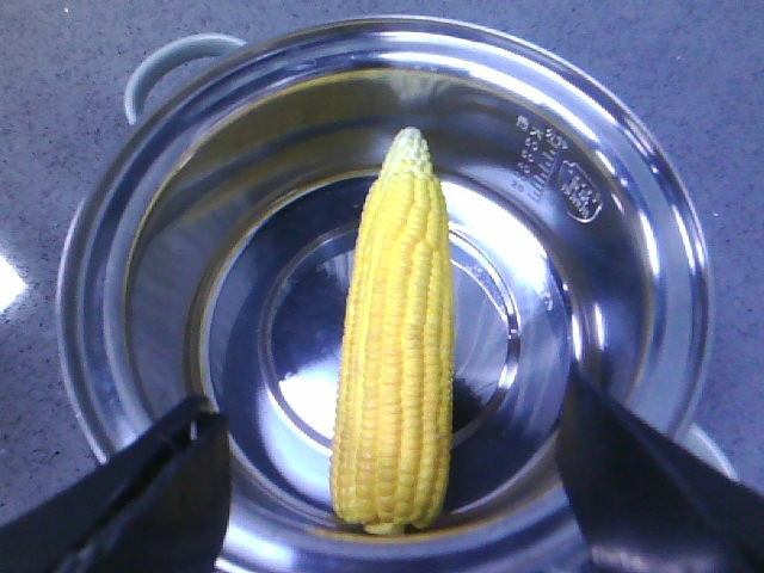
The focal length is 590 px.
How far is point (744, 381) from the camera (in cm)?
33.0
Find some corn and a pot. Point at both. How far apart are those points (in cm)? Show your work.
Corn: pixel (400, 346), depth ≈ 22.4 cm
Pot: pixel (156, 239), depth ≈ 24.6 cm
Difference in the image plane ≈ 10.9 cm
Depth difference = 24.6 - 22.4 = 2.2 cm
Distance = √(difference in the image plane² + depth difference²) = √(10.9² + 2.2²) = 11.1 cm
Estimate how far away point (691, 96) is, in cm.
41.3
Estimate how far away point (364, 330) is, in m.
0.23
